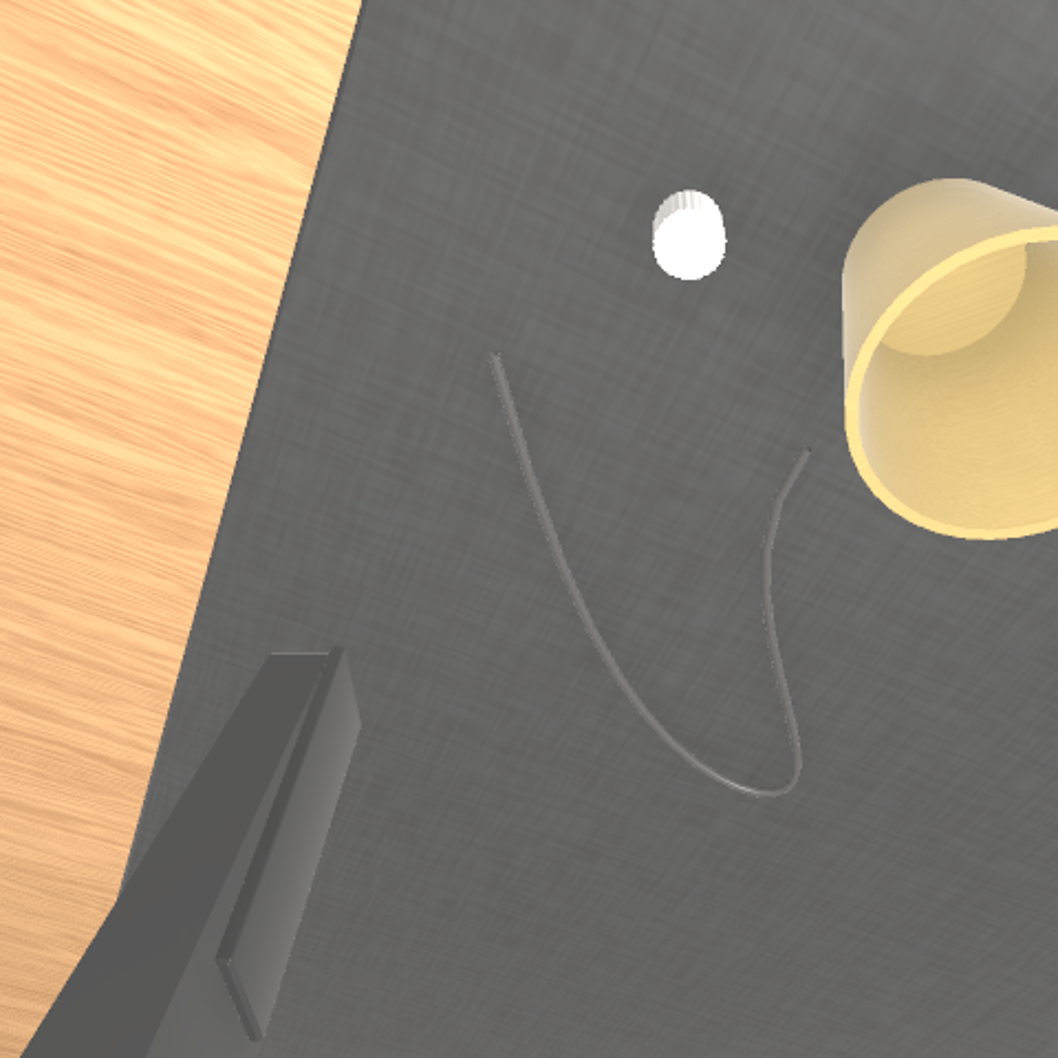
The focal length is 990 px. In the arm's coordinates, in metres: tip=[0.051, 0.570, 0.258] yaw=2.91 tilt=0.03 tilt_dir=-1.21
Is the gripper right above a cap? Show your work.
Cap: at (688, 234)
Where the gripper would land: (682, 215)
Offset right in the picture ≈ 0.002 m
Offset up in the picture ≈ -0.005 m
Picture right, in the arm's axes = (cos(yaw), sin(yaw)) = (cos(2.91), sin(2.91)) = (-0.973, 0.230)
Picture up, in the arm's axes = (-sin(yaw), cos(yaw)) = (-0.230, -0.973)
Move = offset right · picture right + offset up · picture up = 0.002 · (-0.973, 0.230) + (-0.005) · (-0.230, -0.973) = (-0.001, 0.005) m
Goal = tip + move = (0.051, 0.570) + (-0.001, 0.005) = (0.050, 0.575) m
Distance to move = √((-0.001)² + 0.005²) = 0.005 m
Lined up (within 0.02 m)? 0.005 < 0.02, so yes
